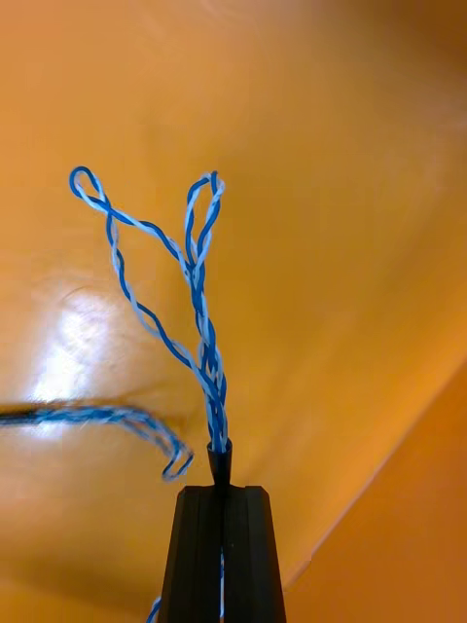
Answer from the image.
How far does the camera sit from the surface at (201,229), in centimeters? Looks like 13.3 cm.
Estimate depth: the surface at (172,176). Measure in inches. About 5.0 in from the camera.
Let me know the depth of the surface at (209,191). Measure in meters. Roughly 0.129 m.
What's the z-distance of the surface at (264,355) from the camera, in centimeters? 15.1 cm from the camera.
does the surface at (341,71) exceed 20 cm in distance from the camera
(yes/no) no
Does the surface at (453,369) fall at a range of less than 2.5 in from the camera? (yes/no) no
